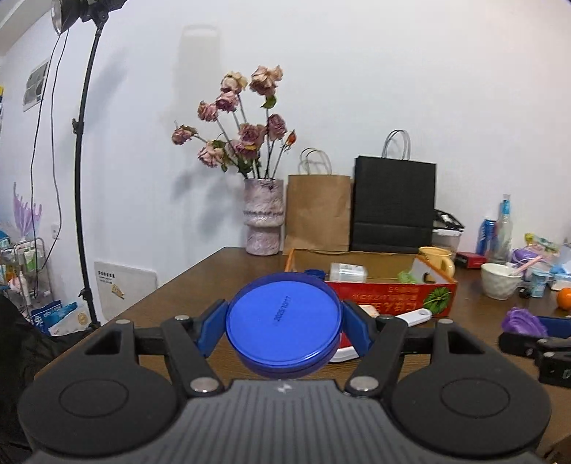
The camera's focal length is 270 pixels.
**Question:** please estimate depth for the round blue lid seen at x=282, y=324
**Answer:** 5.2 in.

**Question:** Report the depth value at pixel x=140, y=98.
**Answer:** 37.5 in.

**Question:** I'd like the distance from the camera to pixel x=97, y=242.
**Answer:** 43.9 in.

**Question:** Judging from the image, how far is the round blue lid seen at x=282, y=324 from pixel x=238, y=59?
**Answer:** 40.1 in.

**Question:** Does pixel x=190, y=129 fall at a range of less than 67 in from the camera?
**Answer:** Yes.

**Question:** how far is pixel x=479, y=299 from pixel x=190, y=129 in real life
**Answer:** 37.0 in.

